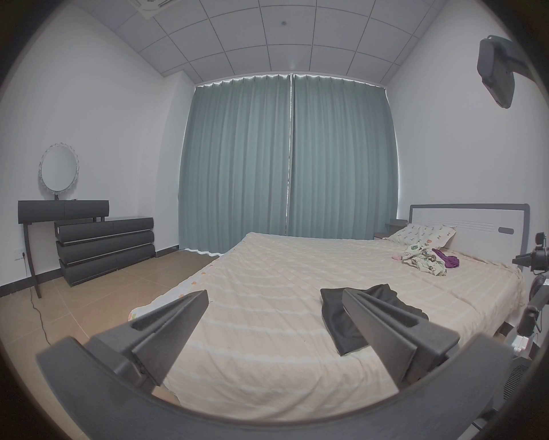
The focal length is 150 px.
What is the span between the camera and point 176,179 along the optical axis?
1973mm

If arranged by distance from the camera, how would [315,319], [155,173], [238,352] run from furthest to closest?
[155,173]
[315,319]
[238,352]

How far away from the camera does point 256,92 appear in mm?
1851

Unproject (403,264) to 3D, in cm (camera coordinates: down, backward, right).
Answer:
(27.2, -70.4, 79.0)

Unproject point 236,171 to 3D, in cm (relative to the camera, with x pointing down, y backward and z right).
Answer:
(-67.1, -196.8, -51.6)

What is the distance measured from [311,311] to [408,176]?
218.4cm

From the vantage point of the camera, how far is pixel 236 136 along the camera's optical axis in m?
1.929

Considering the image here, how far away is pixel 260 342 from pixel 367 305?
1.000 feet

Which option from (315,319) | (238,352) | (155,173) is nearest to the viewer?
(238,352)

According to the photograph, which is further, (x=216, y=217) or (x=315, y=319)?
(x=216, y=217)

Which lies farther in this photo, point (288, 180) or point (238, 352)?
point (288, 180)

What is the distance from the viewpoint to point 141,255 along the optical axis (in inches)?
54.96

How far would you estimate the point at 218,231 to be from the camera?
2.070 meters

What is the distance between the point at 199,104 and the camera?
1.932 meters

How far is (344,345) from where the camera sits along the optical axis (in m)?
0.239

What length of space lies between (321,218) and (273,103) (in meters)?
1.814

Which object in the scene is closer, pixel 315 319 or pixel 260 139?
pixel 315 319

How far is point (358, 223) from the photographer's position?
1.860 m

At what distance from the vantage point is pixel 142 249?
142.5 cm

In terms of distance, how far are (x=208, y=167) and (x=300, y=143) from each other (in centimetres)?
135.1

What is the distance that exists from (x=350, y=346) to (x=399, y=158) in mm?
2487

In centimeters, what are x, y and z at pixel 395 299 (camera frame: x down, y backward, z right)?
(26.8, -37.5, 40.9)

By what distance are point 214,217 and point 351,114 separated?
2.524 meters
